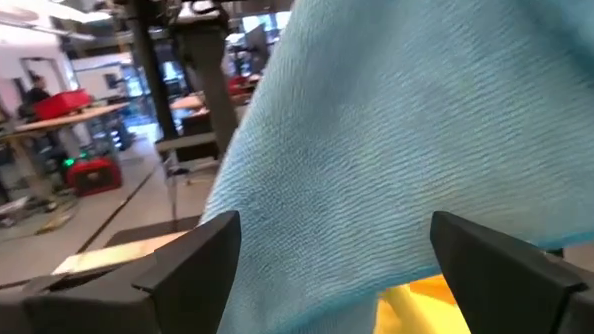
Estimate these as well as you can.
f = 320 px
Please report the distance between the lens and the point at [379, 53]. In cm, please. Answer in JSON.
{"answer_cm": 12.1}
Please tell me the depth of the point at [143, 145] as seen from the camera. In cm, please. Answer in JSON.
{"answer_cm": 527.3}
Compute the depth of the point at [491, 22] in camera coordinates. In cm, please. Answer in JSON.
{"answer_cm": 11.1}
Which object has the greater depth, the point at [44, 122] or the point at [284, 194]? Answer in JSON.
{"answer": "point at [44, 122]"}
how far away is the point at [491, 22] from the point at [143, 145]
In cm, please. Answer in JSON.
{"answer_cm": 575.2}
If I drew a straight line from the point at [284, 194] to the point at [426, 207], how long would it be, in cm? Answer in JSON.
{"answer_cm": 5.1}
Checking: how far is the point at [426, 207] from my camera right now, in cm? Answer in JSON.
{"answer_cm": 11.0}
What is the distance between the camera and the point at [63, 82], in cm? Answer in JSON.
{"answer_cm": 476.3}
